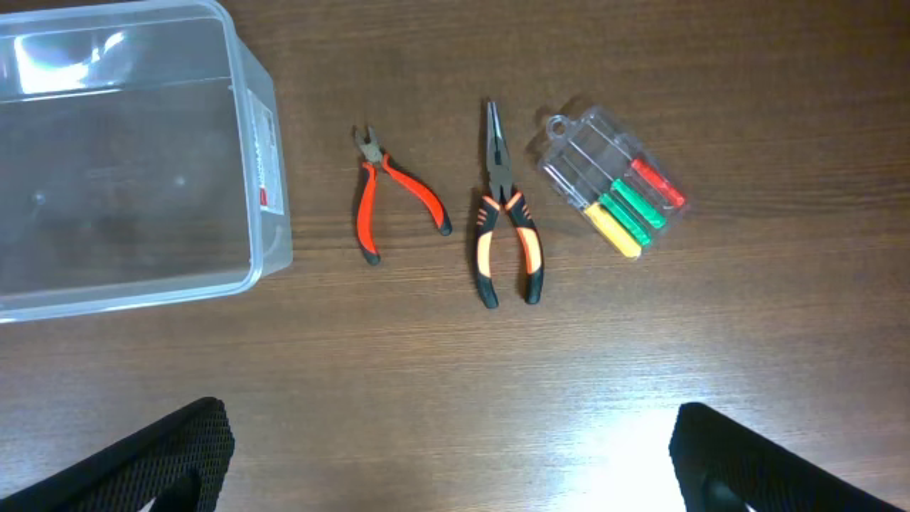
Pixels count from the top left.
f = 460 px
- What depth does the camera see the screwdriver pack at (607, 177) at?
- 380 millimeters
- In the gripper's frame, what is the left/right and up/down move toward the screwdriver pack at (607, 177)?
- right: 127 millimeters, then down: 29 millimeters
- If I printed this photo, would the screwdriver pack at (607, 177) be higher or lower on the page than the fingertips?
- higher
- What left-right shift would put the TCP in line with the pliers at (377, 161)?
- left: 63 millimeters
